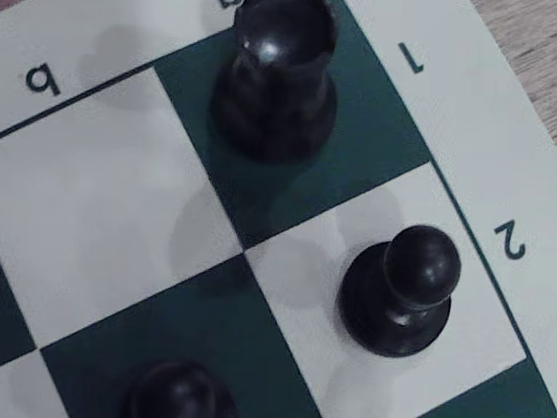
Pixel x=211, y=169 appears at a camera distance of 18.1 centimeters.
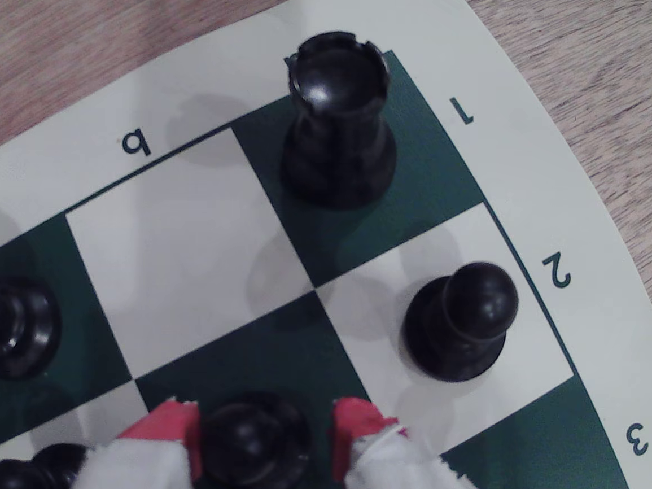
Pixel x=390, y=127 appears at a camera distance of 13.5 centimeters.
